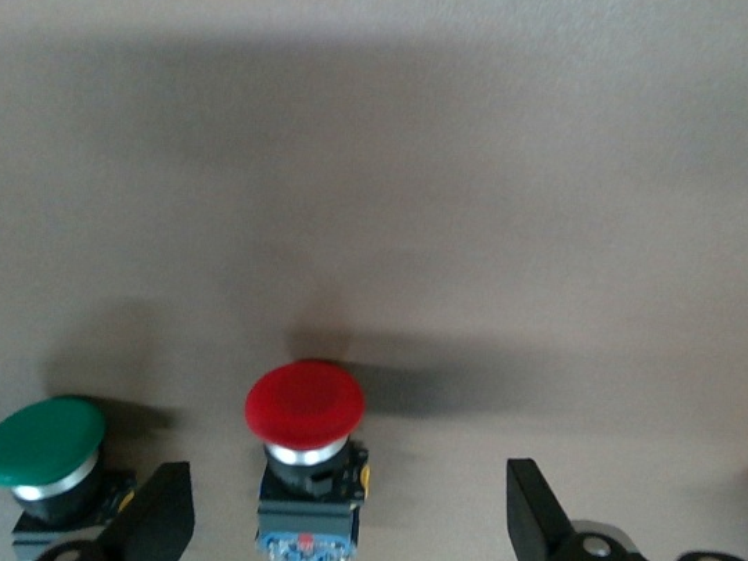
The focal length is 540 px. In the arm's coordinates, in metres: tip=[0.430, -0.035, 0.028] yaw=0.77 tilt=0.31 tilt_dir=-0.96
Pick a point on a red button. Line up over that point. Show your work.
Red button: at (305, 405)
Where the gripper would land: (352, 437)
Gap right in the image ≈ -0.016 m
Gap up in the image ≈ 0.011 m
Image right, in the arm's axes = (cos(yaw), sin(yaw)) = (cos(0.77), sin(0.77)) = (0.718, 0.696)
Image up, in the arm's axes = (-sin(yaw), cos(yaw)) = (-0.696, 0.718)
Move = gap right × image right + gap up × image up = -0.016 × (0.718, 0.696) + 0.011 × (-0.696, 0.718) = (-0.019, -0.003) m
New position = tip + move = (0.430, -0.035) + (-0.019, -0.003) = (0.411, -0.038) m
Length of the move = √((-0.019)² + (-0.003)²) = 0.019 m
Already lined up (within 0.02 m)? 0.019 < 0.02, so yes
